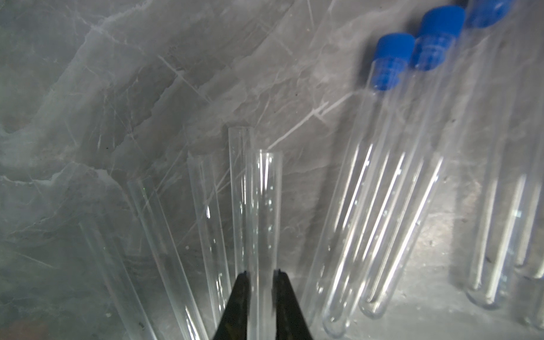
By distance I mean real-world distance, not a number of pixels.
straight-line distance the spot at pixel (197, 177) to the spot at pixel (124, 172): 0.064 m
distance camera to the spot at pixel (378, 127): 0.104 m
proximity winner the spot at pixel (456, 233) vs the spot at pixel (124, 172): the spot at pixel (456, 233)
